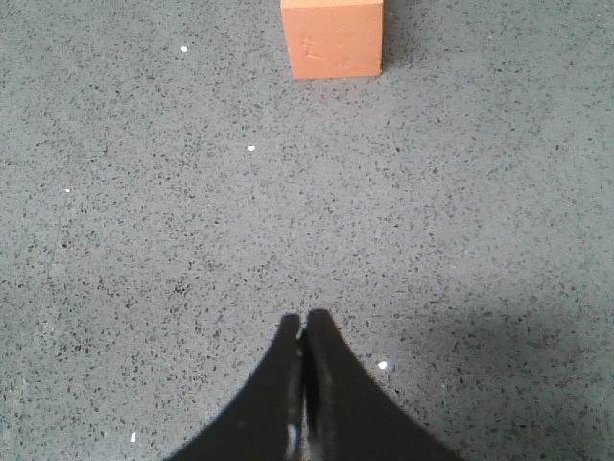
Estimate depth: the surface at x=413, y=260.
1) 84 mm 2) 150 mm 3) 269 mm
3) 269 mm
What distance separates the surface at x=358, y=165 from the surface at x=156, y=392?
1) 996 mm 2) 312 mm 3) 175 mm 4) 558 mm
3) 175 mm
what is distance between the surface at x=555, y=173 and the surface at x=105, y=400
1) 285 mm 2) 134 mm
1) 285 mm
